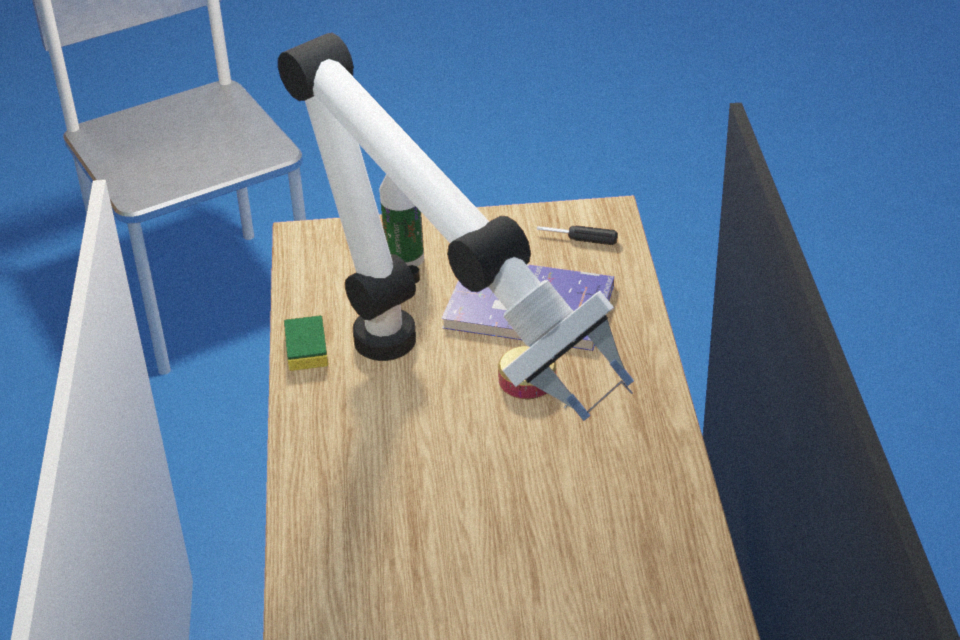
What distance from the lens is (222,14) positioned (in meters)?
5.013

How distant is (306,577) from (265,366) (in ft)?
5.565

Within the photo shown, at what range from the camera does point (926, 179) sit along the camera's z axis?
4198 millimetres

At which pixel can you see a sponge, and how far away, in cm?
(305, 343), 235.2 cm

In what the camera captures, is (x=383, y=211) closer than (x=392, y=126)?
No

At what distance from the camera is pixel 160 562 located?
281.5cm

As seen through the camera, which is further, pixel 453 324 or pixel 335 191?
pixel 453 324

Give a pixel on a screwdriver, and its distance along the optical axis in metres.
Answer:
(587, 234), 2.556 metres

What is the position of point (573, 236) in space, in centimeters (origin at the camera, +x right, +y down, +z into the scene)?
(15.1, -13.5, 256.3)

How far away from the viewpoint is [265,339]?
12.370ft

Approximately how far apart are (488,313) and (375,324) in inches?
7.15

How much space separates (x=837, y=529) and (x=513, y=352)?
20.63 inches

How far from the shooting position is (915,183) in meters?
4.185

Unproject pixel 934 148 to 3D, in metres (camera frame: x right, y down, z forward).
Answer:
(1.235, -0.466, 4.309)

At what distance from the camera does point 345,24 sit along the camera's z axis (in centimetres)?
493.9

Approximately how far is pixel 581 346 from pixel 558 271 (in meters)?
0.166

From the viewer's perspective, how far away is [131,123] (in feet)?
12.036

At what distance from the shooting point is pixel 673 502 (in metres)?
2.118

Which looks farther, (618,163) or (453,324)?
(618,163)
